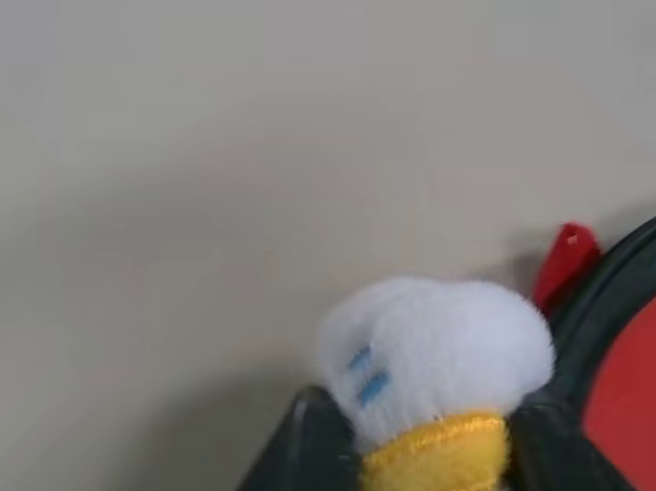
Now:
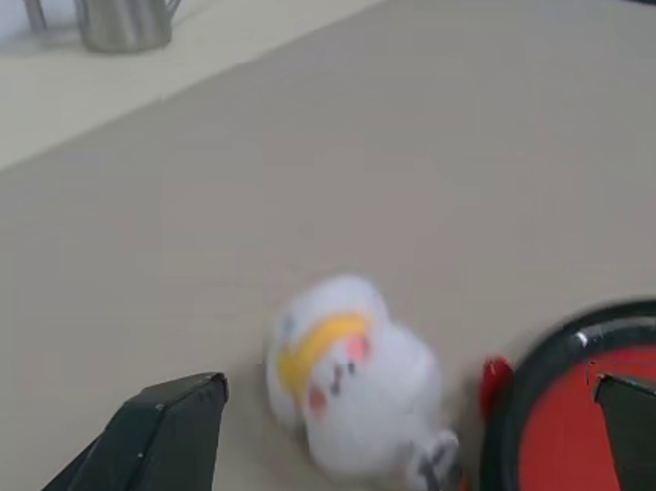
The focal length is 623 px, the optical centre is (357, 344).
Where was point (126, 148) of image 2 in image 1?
out of view
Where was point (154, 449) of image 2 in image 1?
on the gripper
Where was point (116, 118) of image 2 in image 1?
out of view
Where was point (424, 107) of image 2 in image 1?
out of view
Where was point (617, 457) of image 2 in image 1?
on the gripper
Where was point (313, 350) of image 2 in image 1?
moved
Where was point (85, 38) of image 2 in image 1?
out of view
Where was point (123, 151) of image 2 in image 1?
out of view
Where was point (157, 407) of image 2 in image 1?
on the gripper
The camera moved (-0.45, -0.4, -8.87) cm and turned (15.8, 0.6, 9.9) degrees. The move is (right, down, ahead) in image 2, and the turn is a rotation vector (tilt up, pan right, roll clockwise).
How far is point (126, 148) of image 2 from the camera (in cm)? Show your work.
Match in image 1: out of view, so can't triangulate
Depth ~ 39.3 cm
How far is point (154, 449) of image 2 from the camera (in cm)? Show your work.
Match in image 1: it moves with the camera, so can't triangulate
Depth ~ 7.2 cm
